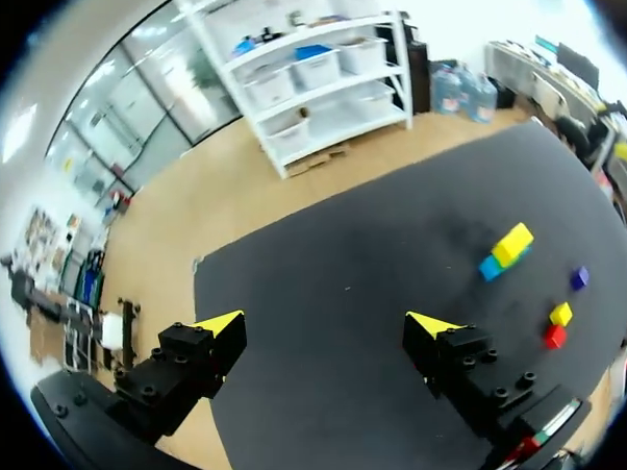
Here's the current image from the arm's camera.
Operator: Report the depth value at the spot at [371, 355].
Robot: Around 28 cm.
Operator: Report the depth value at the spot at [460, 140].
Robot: Around 134 cm.
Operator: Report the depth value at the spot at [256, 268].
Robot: Around 41 cm.
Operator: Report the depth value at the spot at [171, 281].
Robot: Around 152 cm.
